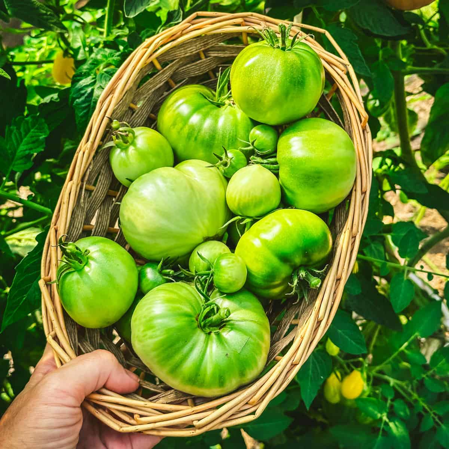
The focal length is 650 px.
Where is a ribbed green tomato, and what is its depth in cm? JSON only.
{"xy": [201, 339], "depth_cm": 42.9}
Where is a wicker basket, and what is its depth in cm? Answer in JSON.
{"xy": [101, 216], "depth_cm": 51.6}
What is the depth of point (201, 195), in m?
0.48
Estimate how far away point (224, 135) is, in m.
0.50
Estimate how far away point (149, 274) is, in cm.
47.4
